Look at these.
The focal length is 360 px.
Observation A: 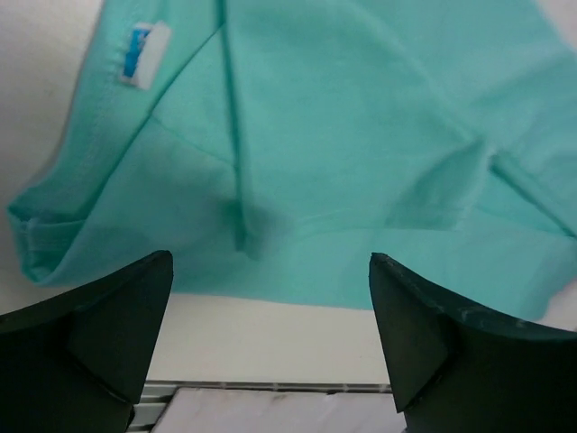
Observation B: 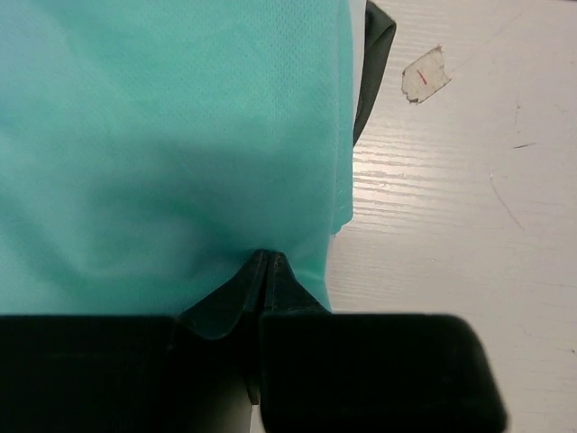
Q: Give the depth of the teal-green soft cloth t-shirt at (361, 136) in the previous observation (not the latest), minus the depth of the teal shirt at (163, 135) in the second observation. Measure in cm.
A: 5.7 cm.
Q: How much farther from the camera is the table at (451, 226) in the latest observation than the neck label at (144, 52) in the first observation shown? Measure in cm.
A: 5.8 cm.
